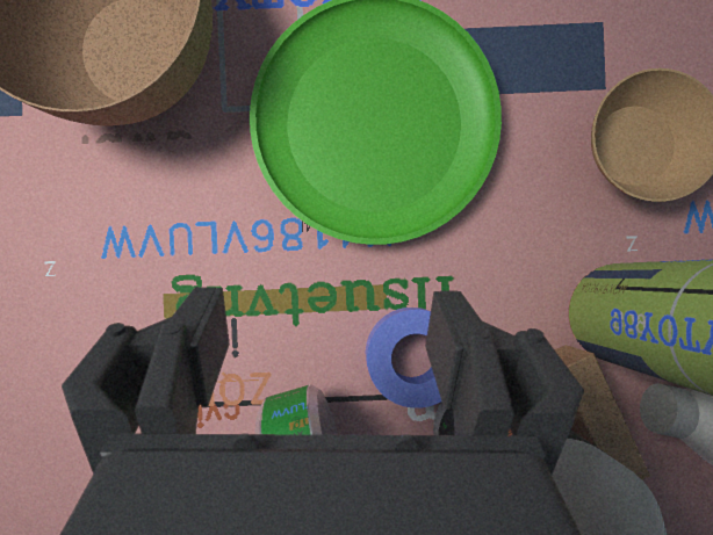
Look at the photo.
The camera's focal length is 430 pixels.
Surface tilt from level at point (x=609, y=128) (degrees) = 1
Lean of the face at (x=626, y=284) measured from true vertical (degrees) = 0
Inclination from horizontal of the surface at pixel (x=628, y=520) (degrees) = 60
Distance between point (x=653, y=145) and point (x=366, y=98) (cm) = 19.1
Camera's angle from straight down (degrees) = 2
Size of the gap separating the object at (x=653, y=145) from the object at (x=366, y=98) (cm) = 5.2
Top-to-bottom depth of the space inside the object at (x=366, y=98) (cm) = 1.2
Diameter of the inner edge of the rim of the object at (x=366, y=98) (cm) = 15.4
